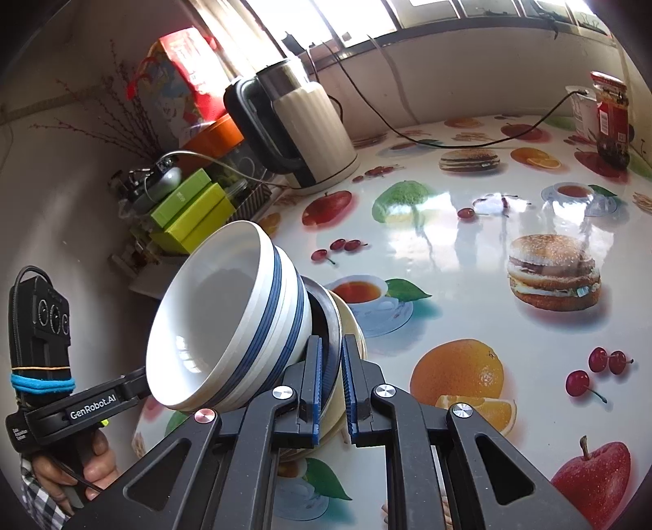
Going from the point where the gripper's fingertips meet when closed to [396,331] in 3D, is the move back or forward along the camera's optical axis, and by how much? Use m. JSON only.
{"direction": "forward", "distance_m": 0.056}

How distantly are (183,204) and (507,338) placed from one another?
547 millimetres

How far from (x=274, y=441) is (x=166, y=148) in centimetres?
92.1

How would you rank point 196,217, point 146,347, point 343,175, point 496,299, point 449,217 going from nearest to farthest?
point 496,299 < point 449,217 < point 343,175 < point 196,217 < point 146,347

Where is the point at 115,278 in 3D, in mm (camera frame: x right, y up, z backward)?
(-842, -4, -744)

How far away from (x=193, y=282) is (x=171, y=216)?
368 millimetres

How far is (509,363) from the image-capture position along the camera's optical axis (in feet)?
0.41

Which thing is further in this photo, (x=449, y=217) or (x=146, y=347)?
(x=146, y=347)

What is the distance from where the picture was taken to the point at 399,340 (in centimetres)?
18.0

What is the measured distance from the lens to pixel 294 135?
1.135 ft

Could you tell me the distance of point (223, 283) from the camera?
0.517ft

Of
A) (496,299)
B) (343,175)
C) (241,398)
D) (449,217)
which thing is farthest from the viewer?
(343,175)

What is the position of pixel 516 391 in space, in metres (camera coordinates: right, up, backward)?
(0.120, -0.072, -0.111)

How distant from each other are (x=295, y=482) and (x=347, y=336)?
128mm

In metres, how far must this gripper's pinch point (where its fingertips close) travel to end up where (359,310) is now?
0.09

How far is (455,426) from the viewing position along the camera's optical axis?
0.188ft

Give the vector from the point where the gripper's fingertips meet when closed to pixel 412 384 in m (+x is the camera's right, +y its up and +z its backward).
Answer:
(0.058, -0.036, -0.023)

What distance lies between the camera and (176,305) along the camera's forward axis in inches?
6.02

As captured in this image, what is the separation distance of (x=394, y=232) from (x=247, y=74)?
633mm

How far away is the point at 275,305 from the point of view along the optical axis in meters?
0.10

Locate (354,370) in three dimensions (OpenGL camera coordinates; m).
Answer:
(0.011, -0.035, -0.088)

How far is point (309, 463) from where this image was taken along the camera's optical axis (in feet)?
0.47

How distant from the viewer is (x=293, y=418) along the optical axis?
69 mm

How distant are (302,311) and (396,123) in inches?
21.26

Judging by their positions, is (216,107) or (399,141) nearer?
(399,141)

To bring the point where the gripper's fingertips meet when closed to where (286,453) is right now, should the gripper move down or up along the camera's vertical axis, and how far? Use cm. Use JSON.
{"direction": "down", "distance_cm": 7.4}
